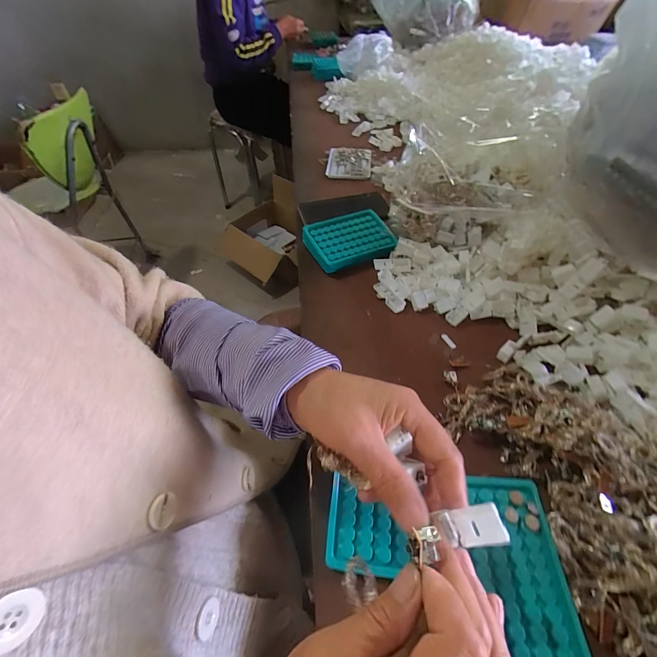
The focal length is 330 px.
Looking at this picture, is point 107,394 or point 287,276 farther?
point 287,276

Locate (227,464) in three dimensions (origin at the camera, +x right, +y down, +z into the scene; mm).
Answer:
(-92, 123, 297)

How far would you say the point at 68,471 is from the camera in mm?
180

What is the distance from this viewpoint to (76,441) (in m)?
0.187

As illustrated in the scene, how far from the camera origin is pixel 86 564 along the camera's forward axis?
0.177 metres

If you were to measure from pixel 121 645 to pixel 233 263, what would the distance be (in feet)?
5.394

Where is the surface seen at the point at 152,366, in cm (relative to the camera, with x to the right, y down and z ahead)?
(-13.8, 3.0, 25.7)

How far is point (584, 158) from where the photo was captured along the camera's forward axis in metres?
0.387

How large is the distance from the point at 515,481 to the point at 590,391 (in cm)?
15.9

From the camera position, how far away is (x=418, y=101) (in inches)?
36.79

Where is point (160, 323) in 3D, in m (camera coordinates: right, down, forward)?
(-0.167, -0.005, 0.328)

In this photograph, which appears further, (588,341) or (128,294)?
(588,341)

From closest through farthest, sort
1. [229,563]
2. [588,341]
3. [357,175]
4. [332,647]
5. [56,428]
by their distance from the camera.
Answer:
[332,647], [56,428], [229,563], [588,341], [357,175]

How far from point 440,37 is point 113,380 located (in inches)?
69.82

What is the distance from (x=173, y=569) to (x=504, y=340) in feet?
1.376

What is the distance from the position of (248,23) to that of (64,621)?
1.825m

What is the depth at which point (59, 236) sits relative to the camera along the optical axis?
0.841 ft

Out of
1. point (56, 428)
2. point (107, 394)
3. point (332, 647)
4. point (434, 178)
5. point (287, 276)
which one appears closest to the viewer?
point (332, 647)

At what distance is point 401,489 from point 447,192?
450 mm

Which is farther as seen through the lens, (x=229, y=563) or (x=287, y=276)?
(x=287, y=276)

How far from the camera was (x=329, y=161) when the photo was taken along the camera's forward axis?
749 mm

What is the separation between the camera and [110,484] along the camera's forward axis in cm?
19.6

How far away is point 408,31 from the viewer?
1.254 metres
